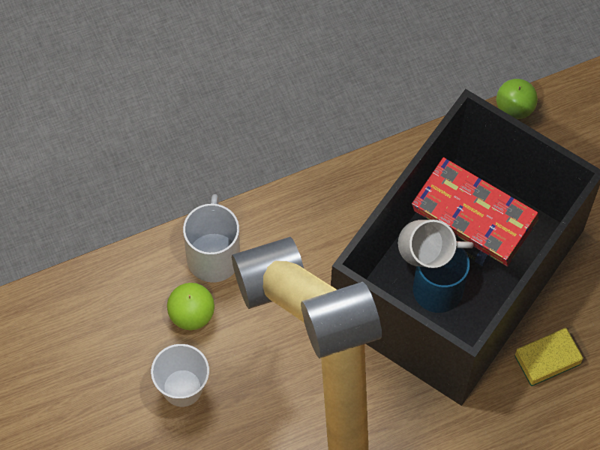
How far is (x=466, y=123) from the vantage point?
299.6 cm

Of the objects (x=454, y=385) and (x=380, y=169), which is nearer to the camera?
(x=454, y=385)

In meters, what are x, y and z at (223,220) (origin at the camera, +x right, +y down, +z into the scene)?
(-0.126, -0.007, 2.999)

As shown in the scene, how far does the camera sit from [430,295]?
2.946 meters

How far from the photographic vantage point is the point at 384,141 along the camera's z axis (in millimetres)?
3136

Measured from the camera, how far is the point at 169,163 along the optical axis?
13.296 feet

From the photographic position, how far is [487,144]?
9.869ft

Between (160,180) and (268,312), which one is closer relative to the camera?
(268,312)

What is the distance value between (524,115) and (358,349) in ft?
3.105

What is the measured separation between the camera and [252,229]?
3063 mm

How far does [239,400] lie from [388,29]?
1.498m

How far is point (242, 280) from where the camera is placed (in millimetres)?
2366

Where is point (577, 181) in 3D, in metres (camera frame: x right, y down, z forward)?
(0.445, -0.070, 2.921)

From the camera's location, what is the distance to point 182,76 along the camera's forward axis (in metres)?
4.147

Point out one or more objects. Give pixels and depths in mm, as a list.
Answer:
- cup [180,373]: 2948 mm
- box [475,211]: 2876 mm

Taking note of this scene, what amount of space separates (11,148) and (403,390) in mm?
1450

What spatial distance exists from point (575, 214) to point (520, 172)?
200 mm

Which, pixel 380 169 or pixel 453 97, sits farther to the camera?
pixel 453 97
